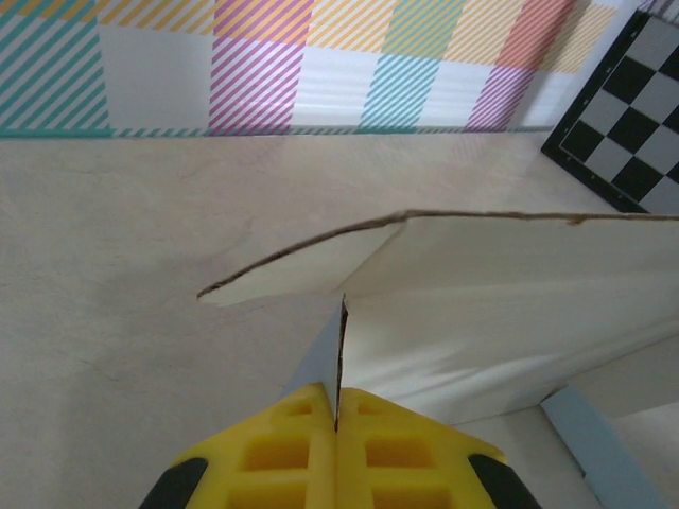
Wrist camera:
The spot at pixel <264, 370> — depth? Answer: The depth is 23.6 centimetres.
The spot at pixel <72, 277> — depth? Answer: The depth is 24.6 centimetres.
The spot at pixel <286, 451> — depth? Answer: The depth is 7.1 centimetres.
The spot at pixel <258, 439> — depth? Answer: The depth is 7.0 centimetres.
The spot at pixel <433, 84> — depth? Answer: The depth is 49.9 centimetres.
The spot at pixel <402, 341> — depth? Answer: The depth is 11.5 centimetres.
